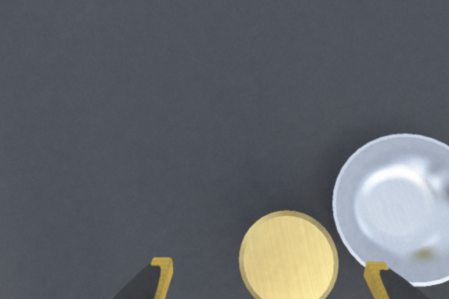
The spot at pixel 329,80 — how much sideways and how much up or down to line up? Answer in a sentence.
Move 86 millimetres to the right and 39 millimetres up to align with the spot at pixel 329,80.
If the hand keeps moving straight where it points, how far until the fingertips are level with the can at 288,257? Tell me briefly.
Roughly 92 millimetres.
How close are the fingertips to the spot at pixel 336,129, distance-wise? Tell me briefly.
About 261 millimetres from the spot at pixel 336,129.
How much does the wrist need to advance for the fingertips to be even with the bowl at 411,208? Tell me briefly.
Roughly 192 millimetres ahead of the tips.
